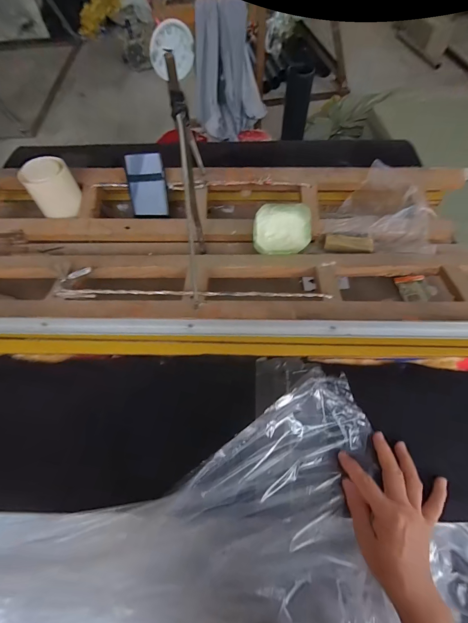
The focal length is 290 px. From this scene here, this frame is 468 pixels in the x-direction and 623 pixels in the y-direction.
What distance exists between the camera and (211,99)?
3.593ft

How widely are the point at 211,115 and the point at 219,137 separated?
0.081m

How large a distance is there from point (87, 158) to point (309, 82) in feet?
2.758

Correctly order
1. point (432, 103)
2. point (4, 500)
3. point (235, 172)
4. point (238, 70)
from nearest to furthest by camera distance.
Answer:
1. point (4, 500)
2. point (235, 172)
3. point (238, 70)
4. point (432, 103)

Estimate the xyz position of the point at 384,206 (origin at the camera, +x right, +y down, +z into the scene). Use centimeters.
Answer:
(30.4, -21.3, 59.2)

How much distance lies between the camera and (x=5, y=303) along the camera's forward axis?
0.462m

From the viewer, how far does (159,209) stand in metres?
0.599

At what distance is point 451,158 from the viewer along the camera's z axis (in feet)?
5.092

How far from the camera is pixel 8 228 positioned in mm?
557

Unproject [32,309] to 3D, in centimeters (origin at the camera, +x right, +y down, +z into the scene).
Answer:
(-31.9, -0.3, 46.3)

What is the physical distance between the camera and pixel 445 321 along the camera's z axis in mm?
420

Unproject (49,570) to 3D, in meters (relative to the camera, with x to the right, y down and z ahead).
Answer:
(-0.221, 0.311, 0.350)

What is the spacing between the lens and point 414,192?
1.885 ft

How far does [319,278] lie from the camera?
475 millimetres

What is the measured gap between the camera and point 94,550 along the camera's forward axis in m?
0.348

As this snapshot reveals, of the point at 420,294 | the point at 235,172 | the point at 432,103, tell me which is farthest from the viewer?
the point at 432,103

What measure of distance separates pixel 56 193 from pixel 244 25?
0.921 m

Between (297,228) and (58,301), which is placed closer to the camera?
(58,301)

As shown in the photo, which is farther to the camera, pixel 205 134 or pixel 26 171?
pixel 205 134

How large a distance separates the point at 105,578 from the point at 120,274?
0.421m

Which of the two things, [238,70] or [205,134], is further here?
[205,134]

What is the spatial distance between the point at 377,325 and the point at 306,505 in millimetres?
258

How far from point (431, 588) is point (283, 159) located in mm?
843
